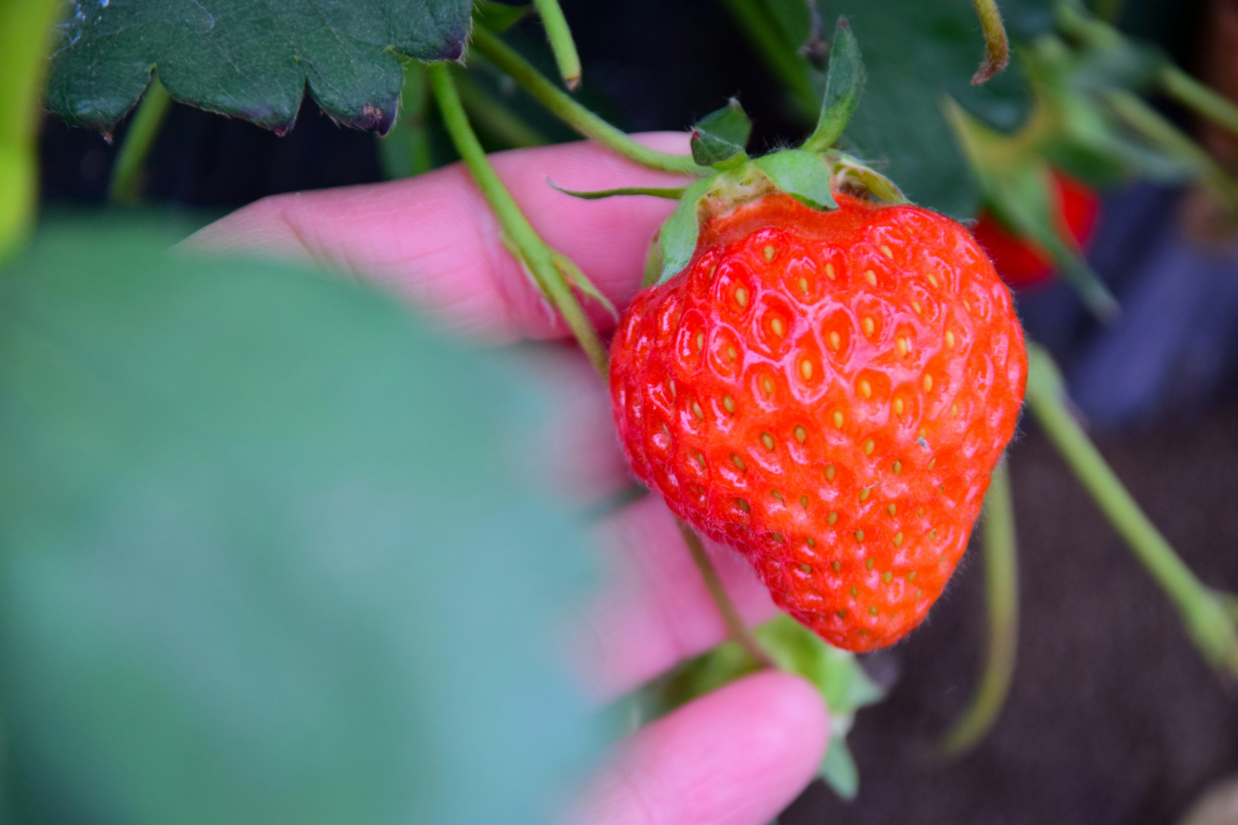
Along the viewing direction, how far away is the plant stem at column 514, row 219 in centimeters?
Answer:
13.7 cm
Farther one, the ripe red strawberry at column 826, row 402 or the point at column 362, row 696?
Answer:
the ripe red strawberry at column 826, row 402
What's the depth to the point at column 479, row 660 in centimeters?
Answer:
6.8 cm
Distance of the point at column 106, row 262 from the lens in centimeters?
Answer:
7.2 cm
